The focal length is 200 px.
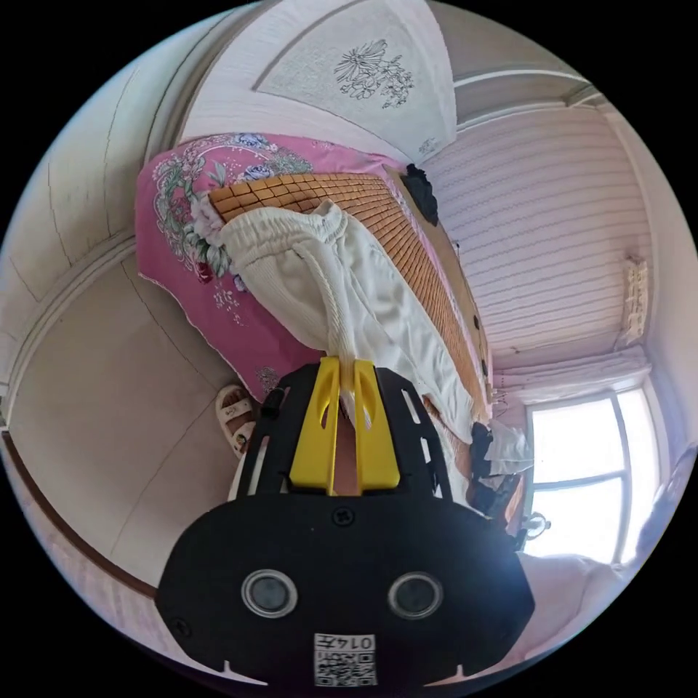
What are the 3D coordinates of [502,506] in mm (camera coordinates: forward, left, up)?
(674, -735, -740)

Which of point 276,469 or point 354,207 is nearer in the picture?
point 276,469

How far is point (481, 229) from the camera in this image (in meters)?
1.345

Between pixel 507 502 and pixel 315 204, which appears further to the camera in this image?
pixel 507 502

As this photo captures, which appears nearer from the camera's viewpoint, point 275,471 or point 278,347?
point 275,471

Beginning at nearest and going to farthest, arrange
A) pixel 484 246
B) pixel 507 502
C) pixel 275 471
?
1. pixel 275 471
2. pixel 507 502
3. pixel 484 246

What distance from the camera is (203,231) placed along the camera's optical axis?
7.73 inches

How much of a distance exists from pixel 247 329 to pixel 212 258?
117mm

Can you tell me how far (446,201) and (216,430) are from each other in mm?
2105

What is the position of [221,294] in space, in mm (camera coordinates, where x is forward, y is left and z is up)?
(253, 193, 90)

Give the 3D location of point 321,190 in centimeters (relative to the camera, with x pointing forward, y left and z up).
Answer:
(34.7, 6.8, 35.4)

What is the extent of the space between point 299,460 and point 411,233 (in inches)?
35.44

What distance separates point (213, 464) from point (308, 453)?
664mm

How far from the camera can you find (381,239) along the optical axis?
1.688ft

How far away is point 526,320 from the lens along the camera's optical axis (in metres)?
1.662

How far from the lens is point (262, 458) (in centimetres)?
6.4

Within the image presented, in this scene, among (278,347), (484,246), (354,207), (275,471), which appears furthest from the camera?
(484,246)

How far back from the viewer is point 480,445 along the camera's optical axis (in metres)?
0.830

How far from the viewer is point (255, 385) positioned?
426 millimetres

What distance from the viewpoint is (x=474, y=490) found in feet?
2.605

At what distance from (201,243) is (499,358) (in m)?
2.736

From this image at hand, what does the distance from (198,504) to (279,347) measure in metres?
0.603

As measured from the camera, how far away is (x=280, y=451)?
67 millimetres
